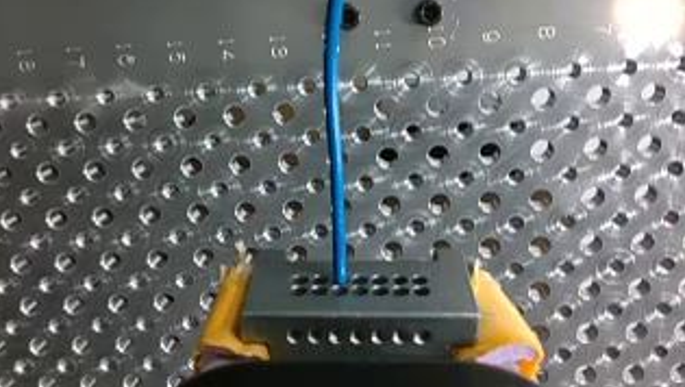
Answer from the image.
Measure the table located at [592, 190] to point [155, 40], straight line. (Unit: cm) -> 18.1 centimeters.
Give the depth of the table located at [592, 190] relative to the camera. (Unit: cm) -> 26.1 centimeters.
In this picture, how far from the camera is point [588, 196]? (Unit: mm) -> 261 millimeters.
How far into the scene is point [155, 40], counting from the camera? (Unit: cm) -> 25.3 centimeters.
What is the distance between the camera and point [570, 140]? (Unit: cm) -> 25.2 centimeters.
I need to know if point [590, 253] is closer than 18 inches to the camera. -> Yes.
